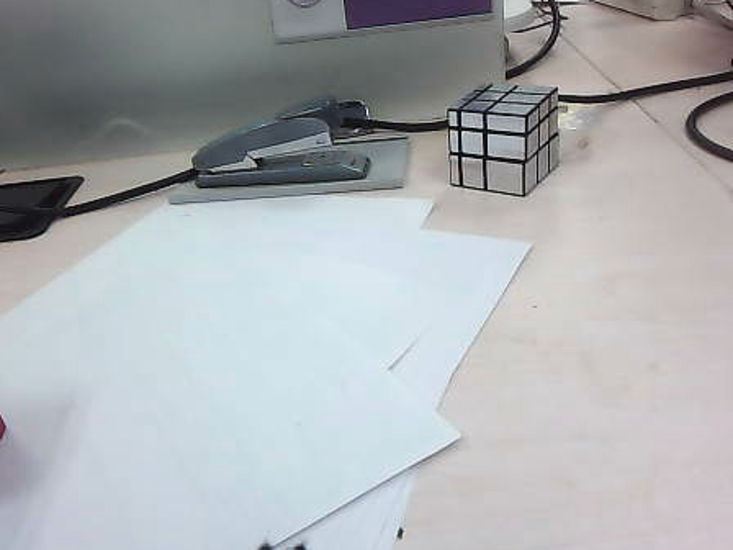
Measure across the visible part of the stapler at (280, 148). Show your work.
True span ~ 5.1 cm
Edges: (278, 113), (282, 181)
Span in the image = sqrt((282 - 278)**2 + (181 - 113)**2) = 68 px
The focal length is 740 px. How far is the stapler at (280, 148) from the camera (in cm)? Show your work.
Distance from the camera = focal length * true span / span in the image = 740 * 5.1 / 68 = 55.5 cm
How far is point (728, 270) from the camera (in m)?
0.40
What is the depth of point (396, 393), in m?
0.34
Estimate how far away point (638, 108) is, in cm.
60.9
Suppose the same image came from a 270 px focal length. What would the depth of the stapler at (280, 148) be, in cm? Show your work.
Distance from the camera = focal length * true span / span in the image = 270 * 5.1 / 68 = 20.2 cm
